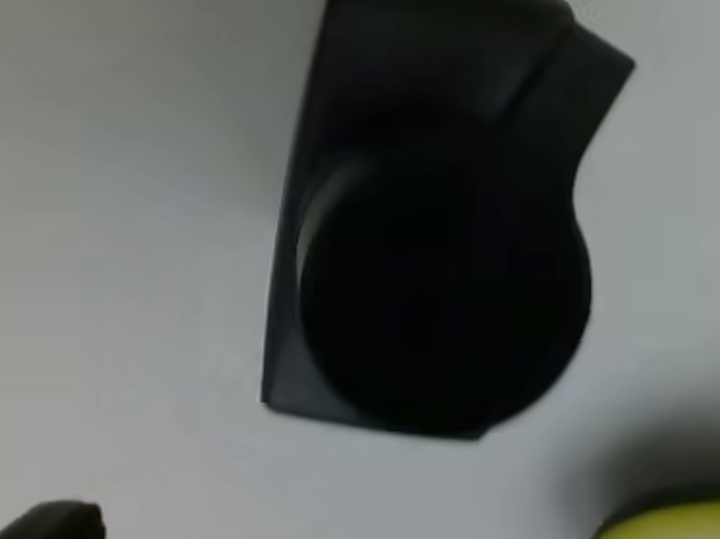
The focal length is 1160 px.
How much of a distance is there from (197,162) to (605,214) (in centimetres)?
10.1

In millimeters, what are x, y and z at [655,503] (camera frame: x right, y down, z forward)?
(74, 58, 288)

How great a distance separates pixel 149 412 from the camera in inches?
11.76

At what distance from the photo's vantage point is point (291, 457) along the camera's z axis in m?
0.302

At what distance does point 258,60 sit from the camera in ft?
0.913

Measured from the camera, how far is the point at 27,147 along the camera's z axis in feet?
0.928

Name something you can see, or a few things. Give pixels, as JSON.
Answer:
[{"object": "bottle", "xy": [432, 280]}]

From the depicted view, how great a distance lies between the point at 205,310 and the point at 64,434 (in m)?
0.047

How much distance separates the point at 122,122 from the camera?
282 millimetres

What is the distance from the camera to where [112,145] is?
0.283 m

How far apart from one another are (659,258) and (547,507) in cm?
7.2

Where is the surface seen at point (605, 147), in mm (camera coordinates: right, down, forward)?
(60, -30, 284)

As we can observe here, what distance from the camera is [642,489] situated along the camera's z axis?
30.5 centimetres

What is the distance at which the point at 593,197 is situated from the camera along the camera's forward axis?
287 millimetres

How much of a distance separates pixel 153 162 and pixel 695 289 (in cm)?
13.8
